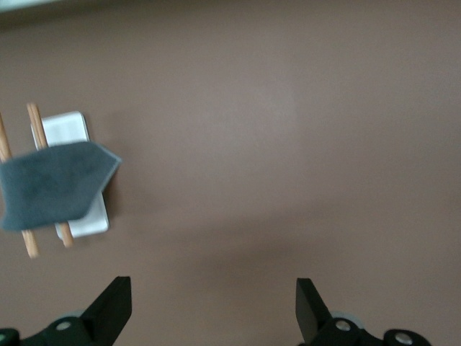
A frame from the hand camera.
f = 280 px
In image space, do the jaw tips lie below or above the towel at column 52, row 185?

The jaw tips appear below the towel at column 52, row 185 in the 2D image.

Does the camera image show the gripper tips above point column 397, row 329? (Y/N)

Y.

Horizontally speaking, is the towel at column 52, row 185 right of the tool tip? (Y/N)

N.

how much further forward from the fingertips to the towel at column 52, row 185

Something like 30 cm.

